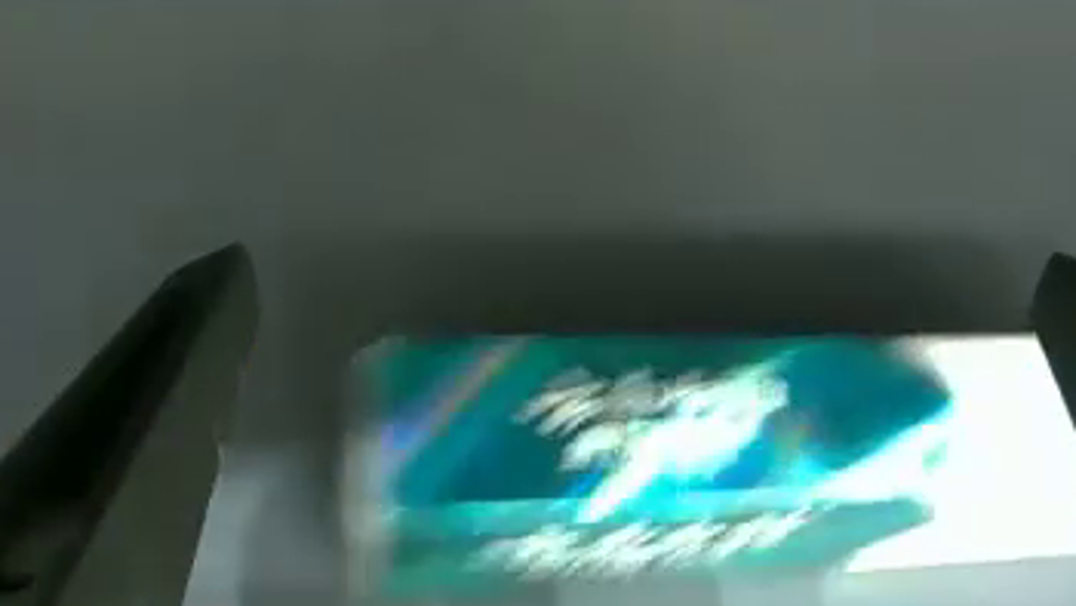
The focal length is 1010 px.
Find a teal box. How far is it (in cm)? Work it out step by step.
Location: (561, 456)
Opposite edges: (347, 466), (943, 447)
Apparent span = √((943 - 347)² + (466 - 447)²) = 596 px
True span ≈ 12.1 cm
Depth = focal length · true span / apparent span = 1010 · 12.1 / 596 = 20.5 cm
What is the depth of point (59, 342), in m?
0.252
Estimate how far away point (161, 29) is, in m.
0.308
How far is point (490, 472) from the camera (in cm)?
19.2
